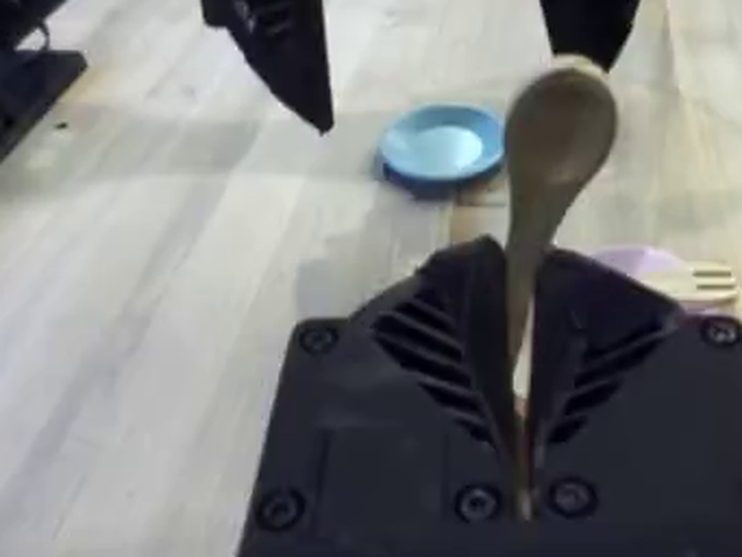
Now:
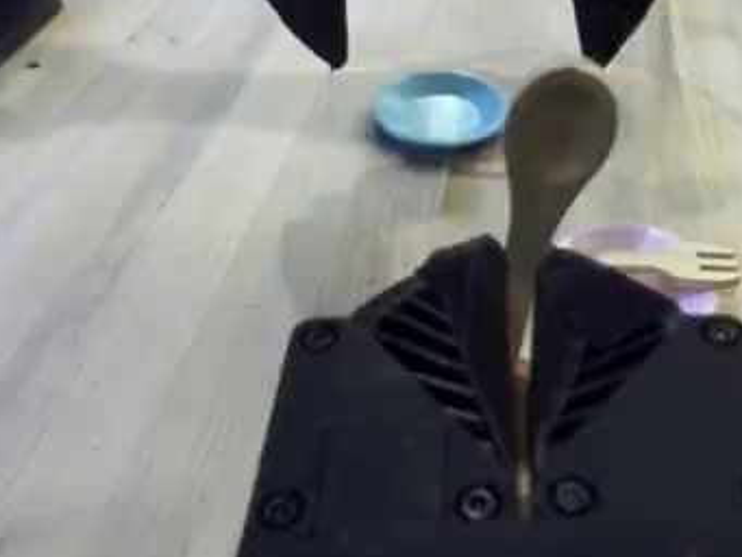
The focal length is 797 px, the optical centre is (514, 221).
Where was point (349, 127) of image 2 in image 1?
[357, 166]
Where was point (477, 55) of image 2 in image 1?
[479, 85]
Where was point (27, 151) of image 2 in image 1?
[58, 211]
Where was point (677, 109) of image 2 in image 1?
[677, 124]
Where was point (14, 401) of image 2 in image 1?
[55, 454]
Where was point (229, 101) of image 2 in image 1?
[245, 148]
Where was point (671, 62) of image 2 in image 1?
[670, 76]
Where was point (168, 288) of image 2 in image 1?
[192, 337]
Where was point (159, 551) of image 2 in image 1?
out of view
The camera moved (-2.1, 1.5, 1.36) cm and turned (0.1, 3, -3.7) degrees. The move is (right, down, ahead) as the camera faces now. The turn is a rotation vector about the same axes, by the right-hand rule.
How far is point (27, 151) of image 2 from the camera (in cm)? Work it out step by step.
Match in image 1: (58, 211)
Lens distortion: small
With the camera's turn undone = (58, 211) rotated by (-0.1, -3, 3.7) degrees = (3, 180)
Parallax in y = 180 − 151 = 29 px
Pixels from centre = 180 − 221 = -41 px
Depth = (focal length × move down − pixels from centre × move ahead) ÷ parallax = (797 × 1.5 − (-41) × 1.36) ÷ 29 = (1195.5 − (-55.76)) ÷ 29 = 1251.26 ÷ 29 = 43.1 cm
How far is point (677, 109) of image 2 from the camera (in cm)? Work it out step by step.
Match in image 1: (677, 124)
Lens distortion: small
With the camera's turn undone = (677, 124) rotated by (-0.1, -3, 3.7) degrees = (640, 136)
Parallax in x = 640 − 677 = -37 px
Pixels from centre = 640 − 514 = 126 px
Depth = (focal length × move right − pixels from centre × move ahead) ÷ parallax = (797 × (-2.1) − 126 × 1.36) ÷ (-37) = (-1673.7 − 171.36) ÷ (-37) = -1845.06 ÷ (-37) = 49.9 cm
